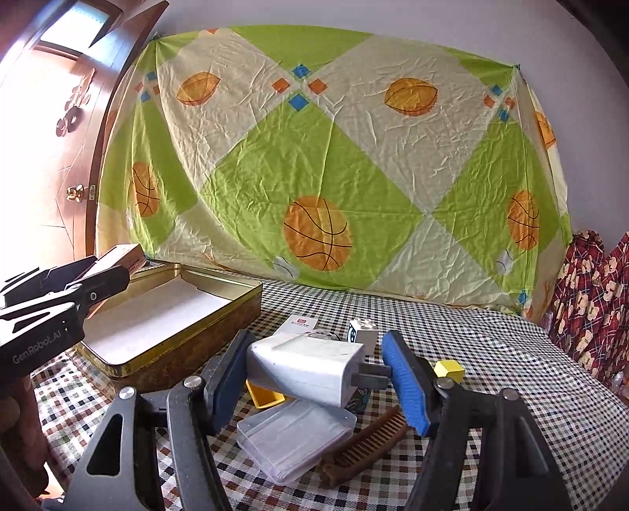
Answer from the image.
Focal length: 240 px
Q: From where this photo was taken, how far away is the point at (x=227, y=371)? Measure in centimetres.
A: The point at (x=227, y=371) sits 8.3 centimetres from the camera.
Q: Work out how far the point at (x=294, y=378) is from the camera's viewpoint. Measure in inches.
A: In this image, the depth of the point at (x=294, y=378) is roughly 3.6 inches.
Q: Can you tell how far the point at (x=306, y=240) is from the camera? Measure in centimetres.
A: The distance between the lens and the point at (x=306, y=240) is 52.2 centimetres.
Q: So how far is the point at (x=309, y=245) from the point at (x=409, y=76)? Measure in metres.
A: Taking depth into account, the point at (x=309, y=245) and the point at (x=409, y=76) are 0.504 metres apart.
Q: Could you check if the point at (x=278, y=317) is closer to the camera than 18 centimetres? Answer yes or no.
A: No
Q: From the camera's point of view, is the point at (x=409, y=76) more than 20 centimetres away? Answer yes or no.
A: Yes
